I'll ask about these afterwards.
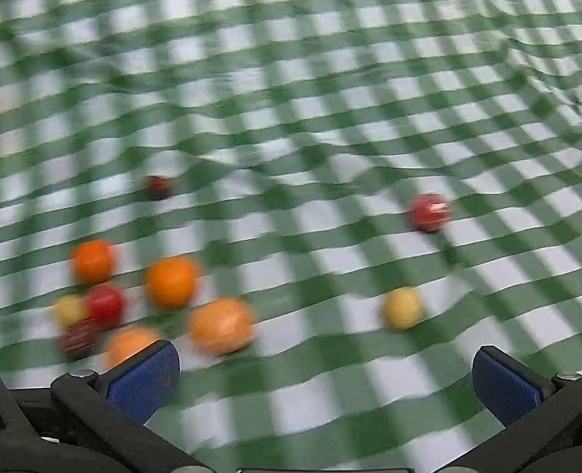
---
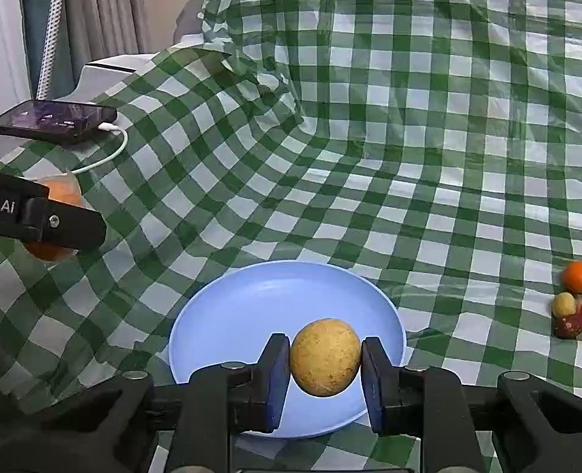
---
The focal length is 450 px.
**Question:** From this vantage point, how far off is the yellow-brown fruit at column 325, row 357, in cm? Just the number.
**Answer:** 12.3

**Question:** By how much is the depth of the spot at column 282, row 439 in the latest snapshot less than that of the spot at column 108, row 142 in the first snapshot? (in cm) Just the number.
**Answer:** 16.6

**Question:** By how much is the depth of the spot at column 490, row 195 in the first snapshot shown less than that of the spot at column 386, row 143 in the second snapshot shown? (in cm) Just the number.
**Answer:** 26.5

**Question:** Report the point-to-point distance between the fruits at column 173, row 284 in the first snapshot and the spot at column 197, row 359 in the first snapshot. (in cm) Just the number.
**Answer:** 5.7

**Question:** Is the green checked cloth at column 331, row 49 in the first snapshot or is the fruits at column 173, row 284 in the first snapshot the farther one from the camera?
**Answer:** green checked cloth

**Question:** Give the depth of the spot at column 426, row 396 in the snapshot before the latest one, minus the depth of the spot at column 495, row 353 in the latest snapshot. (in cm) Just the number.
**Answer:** -12.8

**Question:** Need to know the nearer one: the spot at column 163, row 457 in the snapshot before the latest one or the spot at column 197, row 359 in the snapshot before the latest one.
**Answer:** spot at column 163, row 457 in the snapshot before the latest one

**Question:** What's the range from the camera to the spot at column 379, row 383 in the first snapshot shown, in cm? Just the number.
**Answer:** 24.5

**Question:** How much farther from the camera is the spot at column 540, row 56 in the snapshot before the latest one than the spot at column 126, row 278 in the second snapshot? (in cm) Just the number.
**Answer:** 11.9

